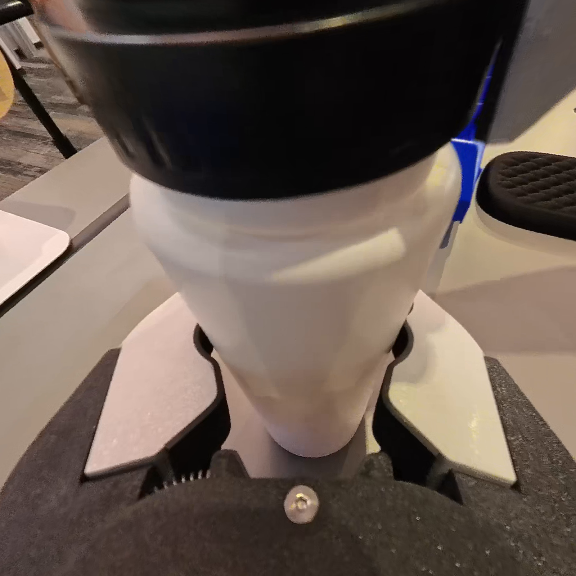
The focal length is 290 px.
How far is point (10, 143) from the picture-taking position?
2250mm

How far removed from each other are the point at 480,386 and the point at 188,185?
0.270 ft

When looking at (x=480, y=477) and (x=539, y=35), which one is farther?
(x=480, y=477)

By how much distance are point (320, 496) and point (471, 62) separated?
69 millimetres

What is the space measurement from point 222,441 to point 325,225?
6.3 centimetres

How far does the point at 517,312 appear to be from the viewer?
233 mm

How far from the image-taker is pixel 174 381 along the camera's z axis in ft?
0.253

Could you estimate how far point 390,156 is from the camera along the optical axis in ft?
0.130

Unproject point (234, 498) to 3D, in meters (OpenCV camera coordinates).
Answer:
(-0.009, 0.036, 0.049)

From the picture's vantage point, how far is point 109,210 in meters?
0.379

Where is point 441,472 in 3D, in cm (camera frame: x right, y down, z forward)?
(3.2, 3.9, 5.6)

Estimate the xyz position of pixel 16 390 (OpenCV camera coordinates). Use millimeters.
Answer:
(-212, 82, 240)

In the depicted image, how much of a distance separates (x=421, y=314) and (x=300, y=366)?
53 millimetres

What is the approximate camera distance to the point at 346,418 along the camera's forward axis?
12.2 cm

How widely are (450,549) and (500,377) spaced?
5.1 cm

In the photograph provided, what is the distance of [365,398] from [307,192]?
0.102m

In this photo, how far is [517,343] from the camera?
0.710 feet

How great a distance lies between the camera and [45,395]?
0.235m

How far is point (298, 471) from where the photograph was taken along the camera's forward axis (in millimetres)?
182
